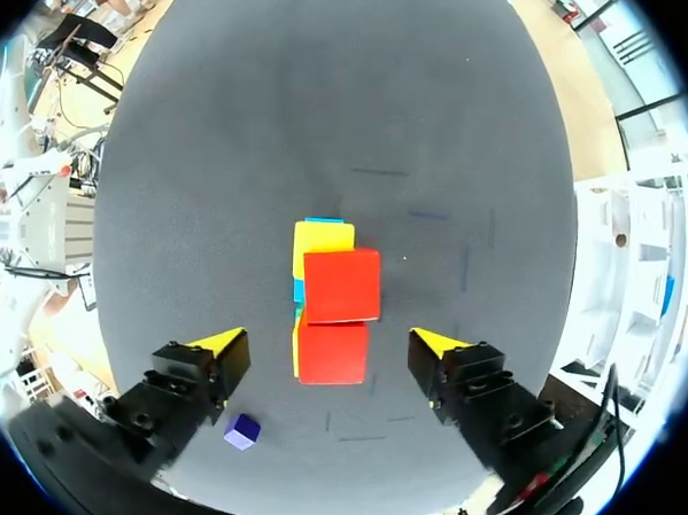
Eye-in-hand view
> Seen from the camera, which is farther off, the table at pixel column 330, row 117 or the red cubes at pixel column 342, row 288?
I think the table.
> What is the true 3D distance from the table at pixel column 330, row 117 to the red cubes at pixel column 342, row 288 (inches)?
Around 7.1 inches.
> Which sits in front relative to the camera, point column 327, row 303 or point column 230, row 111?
That would be point column 327, row 303.
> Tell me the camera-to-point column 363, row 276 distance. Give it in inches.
Around 3.9 inches.
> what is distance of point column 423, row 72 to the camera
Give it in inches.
About 7.9 inches.
